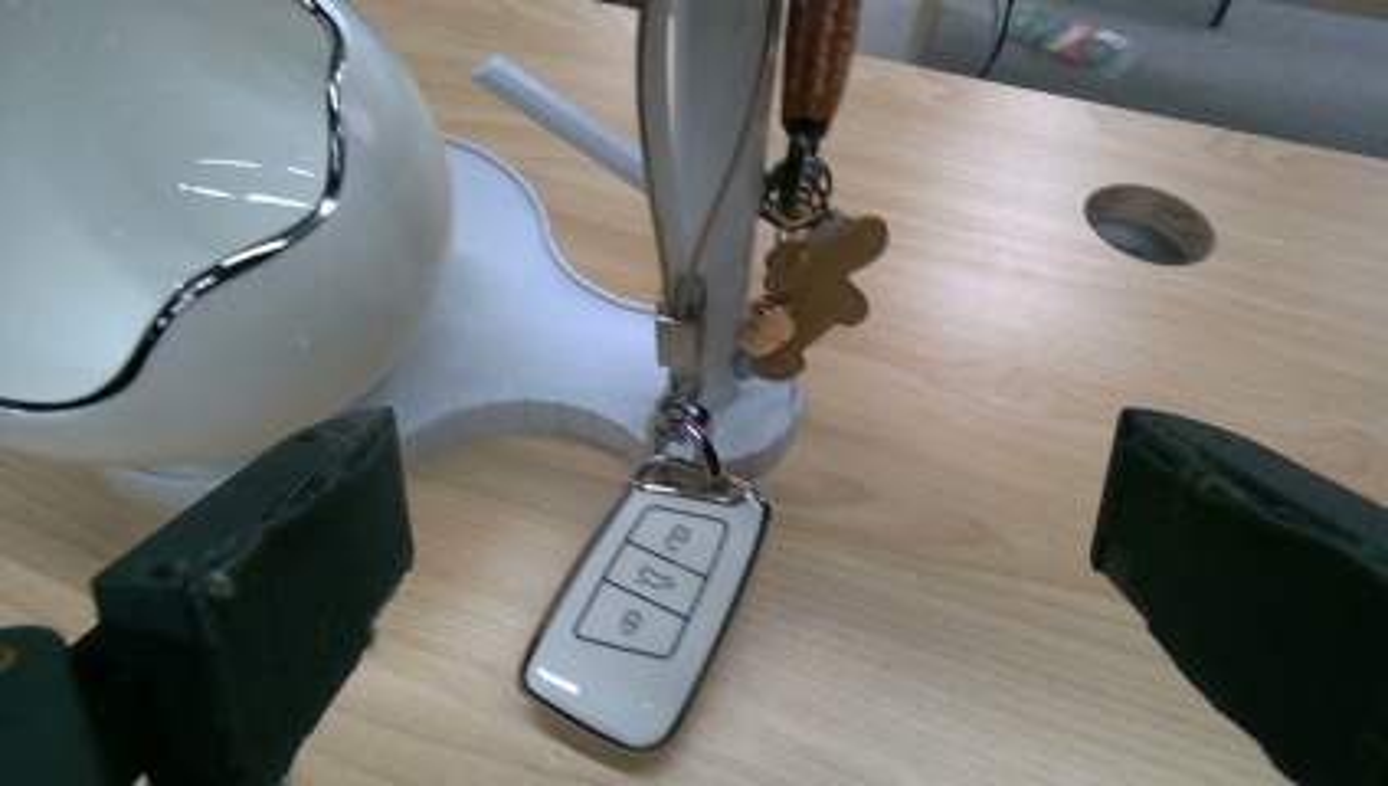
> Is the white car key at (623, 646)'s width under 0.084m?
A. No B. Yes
B
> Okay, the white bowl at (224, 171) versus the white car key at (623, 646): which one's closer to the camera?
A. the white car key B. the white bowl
A
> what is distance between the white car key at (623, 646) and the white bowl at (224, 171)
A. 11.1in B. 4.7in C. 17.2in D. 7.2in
D
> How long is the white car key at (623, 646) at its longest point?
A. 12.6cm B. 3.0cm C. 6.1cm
C
